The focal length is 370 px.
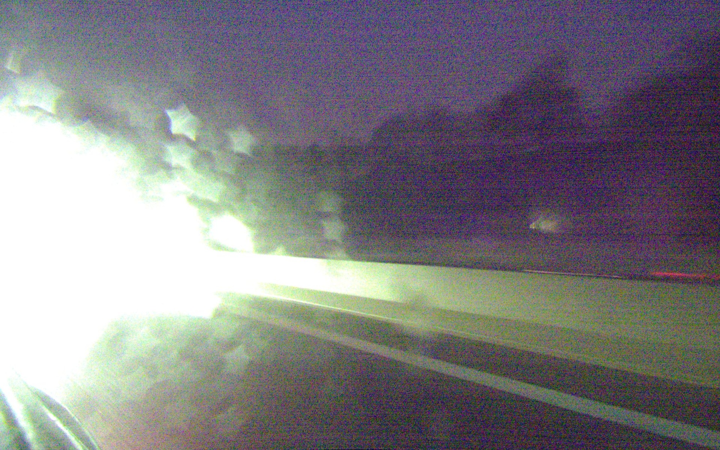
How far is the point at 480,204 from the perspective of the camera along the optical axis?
33.5 metres

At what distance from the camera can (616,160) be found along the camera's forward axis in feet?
114

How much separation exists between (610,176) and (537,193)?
5.39 m

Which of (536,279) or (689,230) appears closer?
(536,279)

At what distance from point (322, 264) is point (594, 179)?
1167 inches

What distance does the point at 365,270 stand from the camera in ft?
21.5

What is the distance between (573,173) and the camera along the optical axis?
1456 inches

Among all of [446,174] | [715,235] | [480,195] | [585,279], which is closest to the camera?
[585,279]

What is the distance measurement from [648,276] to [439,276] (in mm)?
2456

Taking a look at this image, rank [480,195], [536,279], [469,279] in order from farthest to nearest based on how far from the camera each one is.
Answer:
[480,195] > [469,279] > [536,279]

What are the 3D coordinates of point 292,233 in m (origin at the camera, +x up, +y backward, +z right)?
(-1.21, -49.86, -8.28)

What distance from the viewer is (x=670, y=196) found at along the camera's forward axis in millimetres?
24712

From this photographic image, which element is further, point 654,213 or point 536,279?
point 654,213

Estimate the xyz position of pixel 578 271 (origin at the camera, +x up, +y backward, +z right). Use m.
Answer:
(-0.56, -4.52, 2.71)

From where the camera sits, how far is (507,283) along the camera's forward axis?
15.8 ft

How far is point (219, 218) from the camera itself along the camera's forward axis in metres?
64.2

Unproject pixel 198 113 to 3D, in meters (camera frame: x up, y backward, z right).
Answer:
(0.39, -1.37, -0.57)

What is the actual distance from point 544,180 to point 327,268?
34.3 m

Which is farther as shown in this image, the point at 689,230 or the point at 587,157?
the point at 587,157

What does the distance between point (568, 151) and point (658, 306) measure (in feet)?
128

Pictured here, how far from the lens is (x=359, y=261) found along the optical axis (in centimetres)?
661

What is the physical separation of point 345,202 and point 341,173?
14.8m

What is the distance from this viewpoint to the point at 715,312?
139 inches
